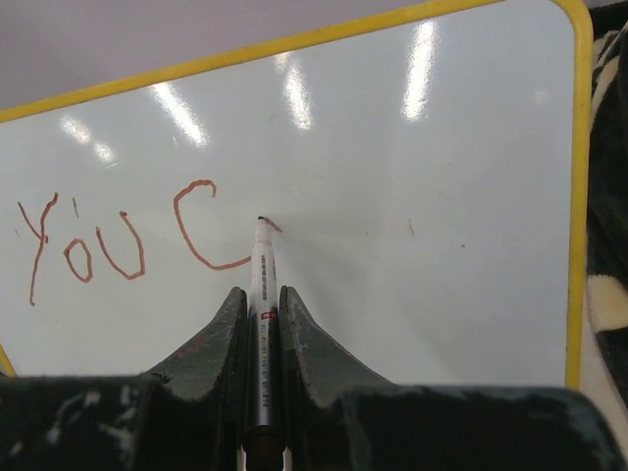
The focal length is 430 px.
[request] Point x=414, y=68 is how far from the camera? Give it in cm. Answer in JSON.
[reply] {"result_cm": 18.2}
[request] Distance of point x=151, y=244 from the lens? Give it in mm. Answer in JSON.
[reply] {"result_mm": 227}
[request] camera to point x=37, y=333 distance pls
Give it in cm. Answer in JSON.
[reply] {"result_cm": 25.8}
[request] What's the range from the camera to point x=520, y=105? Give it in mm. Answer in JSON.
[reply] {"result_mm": 184}
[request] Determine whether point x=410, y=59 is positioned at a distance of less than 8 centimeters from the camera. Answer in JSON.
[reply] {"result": false}
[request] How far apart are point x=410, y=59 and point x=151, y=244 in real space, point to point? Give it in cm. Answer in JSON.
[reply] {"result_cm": 15.8}
